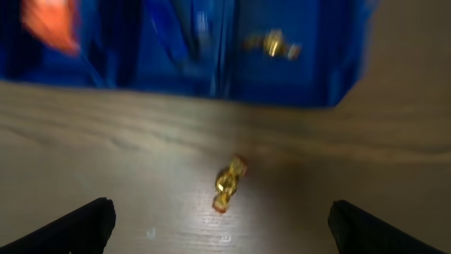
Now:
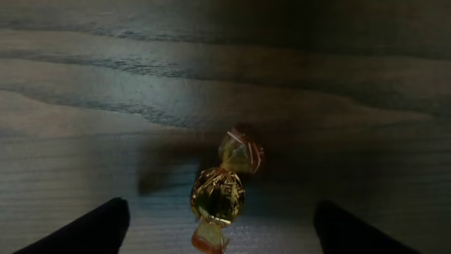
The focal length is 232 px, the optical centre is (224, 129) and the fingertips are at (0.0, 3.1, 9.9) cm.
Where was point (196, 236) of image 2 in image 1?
[215, 204]
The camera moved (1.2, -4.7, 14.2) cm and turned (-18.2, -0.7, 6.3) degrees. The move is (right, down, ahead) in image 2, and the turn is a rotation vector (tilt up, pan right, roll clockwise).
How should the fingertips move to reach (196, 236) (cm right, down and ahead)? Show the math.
In image 1: (215, 204)
Lens distortion: small
Corrected for the turn = (215, 204) rotated by (18.2, 0.7, -6.3) degrees = (222, 128)
Disparity in y = 128 - 236 = -108 px
Pixels from centre = 128 - 129 = -1 px
Depth = (focal length * move down - pixels from centre * move ahead) / disparity = (232 * (-4.7) - (-1) * 14.2) / (-108) = (-1090.4 - (-14.2)) / (-108) = -1076.2 / (-108) = 10.0 cm
Right of the camera = (x - centre x) * depth / focal length = (196 - 224) * 10.0 / 232 = -1.2 cm
Down from the camera = (y - centre y) * depth / focal length = (236 - 129) * 10.0 / 232 = 4.6 cm
Offset = (right, down, depth) - fingertips = (-1.2, 4.6, 10.0) - (0.0, 3.1, 9.9) = (-1.2, 1.5, 0.1) cm
Between the fingers? maybe
